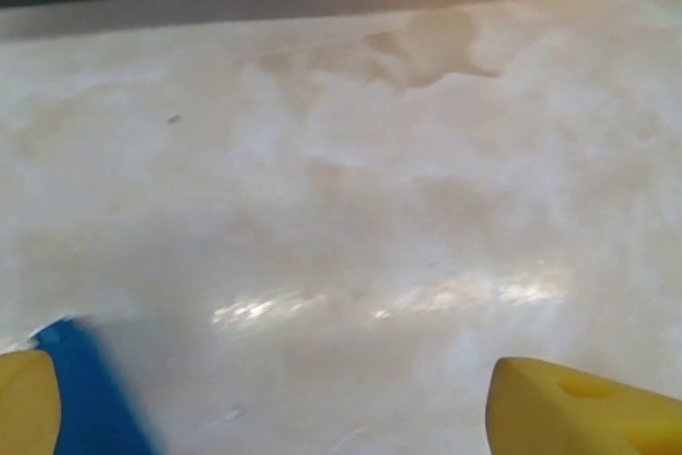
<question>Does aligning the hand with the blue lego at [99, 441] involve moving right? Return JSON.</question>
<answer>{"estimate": false}</answer>
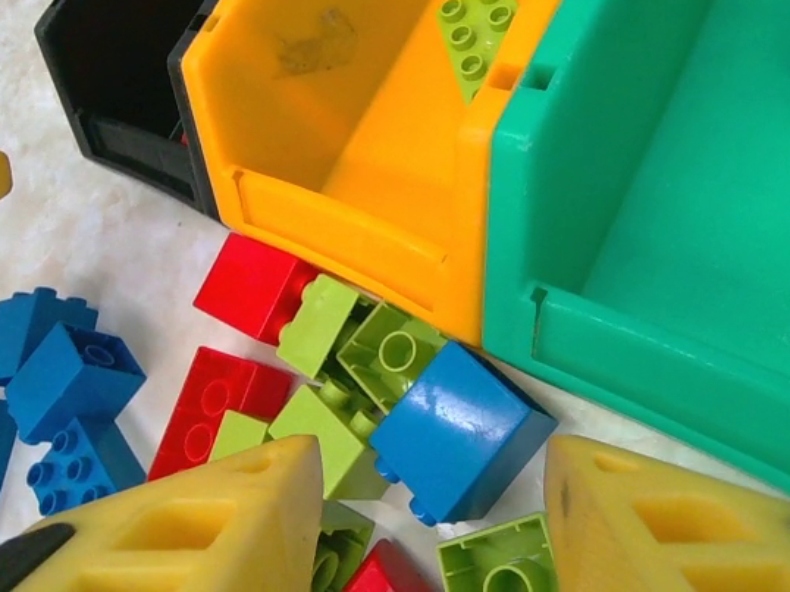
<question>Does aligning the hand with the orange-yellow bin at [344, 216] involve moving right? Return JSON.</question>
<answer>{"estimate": false}</answer>
